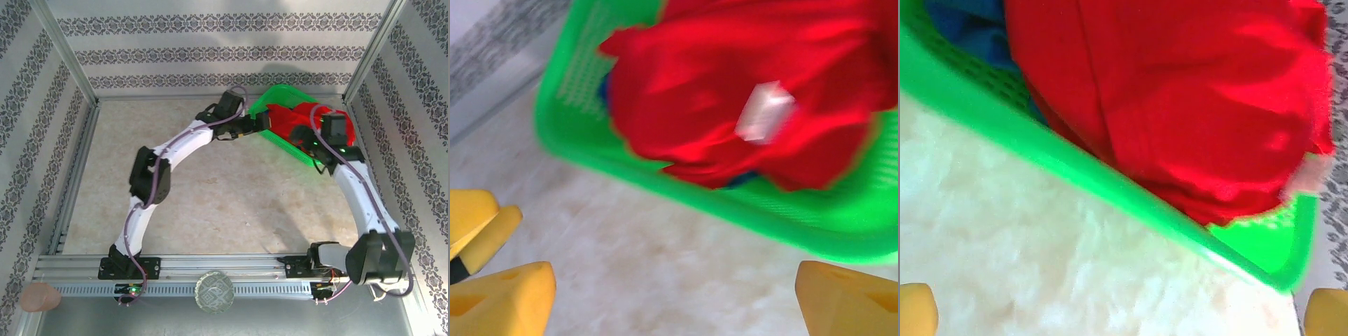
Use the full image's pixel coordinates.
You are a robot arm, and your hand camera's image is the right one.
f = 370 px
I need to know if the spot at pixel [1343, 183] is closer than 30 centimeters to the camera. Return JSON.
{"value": false}
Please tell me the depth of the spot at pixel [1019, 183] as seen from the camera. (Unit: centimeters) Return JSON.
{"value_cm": 24.2}
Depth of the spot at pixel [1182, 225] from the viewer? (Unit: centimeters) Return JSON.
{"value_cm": 19.9}
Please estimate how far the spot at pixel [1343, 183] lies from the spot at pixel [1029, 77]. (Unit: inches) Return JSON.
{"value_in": 18.5}
